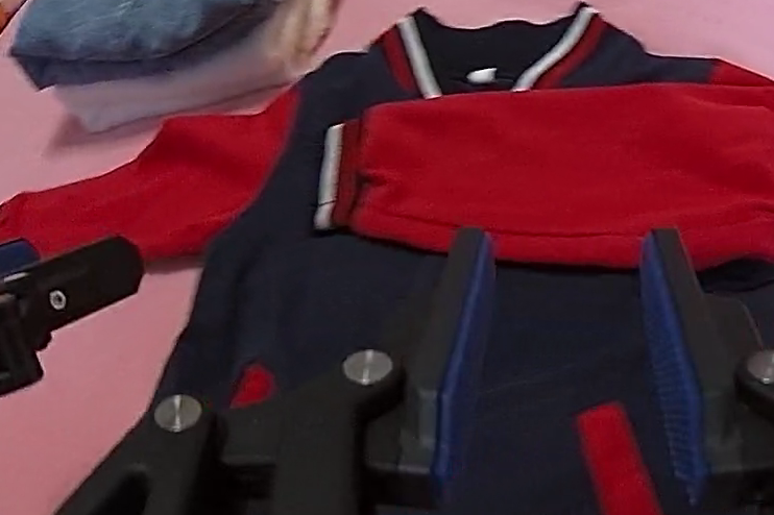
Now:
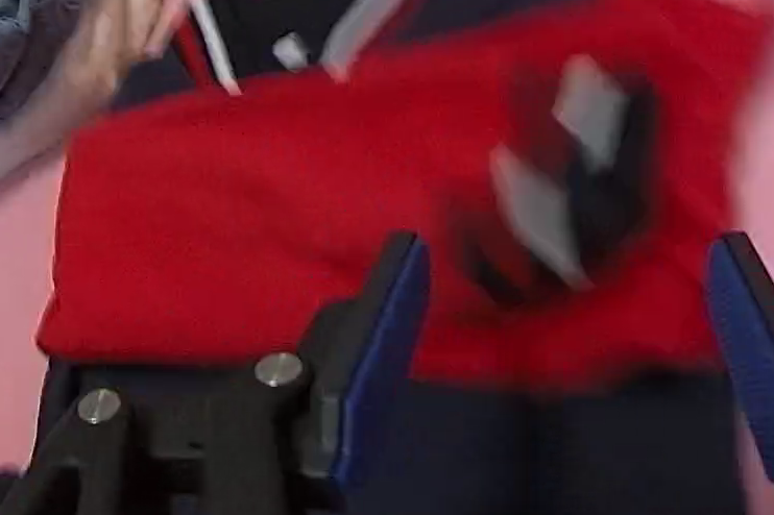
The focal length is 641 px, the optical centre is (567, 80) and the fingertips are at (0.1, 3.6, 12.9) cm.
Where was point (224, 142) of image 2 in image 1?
[432, 131]
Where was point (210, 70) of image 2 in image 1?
[411, 75]
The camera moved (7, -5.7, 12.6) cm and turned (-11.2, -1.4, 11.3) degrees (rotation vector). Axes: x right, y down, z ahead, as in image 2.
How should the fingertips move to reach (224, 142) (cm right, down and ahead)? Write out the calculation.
Match in image 1: (432, 131)
Lens distortion: too large to triangulate
Estimated depth ≈ 22.9 cm
Right of the camera ≈ -13.7 cm
Down from the camera ≈ 2.5 cm
Offset = (right, down, depth) - fingertips = (-13.7, 2.5, 22.9) - (0.1, 3.6, 12.9) = (-13.8, -1.1, 10.0) cm
Between the fingers? no
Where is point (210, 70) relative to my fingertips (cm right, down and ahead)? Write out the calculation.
Match in image 1: (411, 75)
Lens distortion: too large to triangulate
Estimated depth ≈ 26.5 cm
Right of the camera ≈ -16.6 cm
Down from the camera ≈ -0.5 cm
Offset = (right, down, depth) - fingertips = (-16.6, -0.5, 26.5) - (0.1, 3.6, 12.9) = (-16.7, -4.1, 13.6) cm
Between the fingers? no
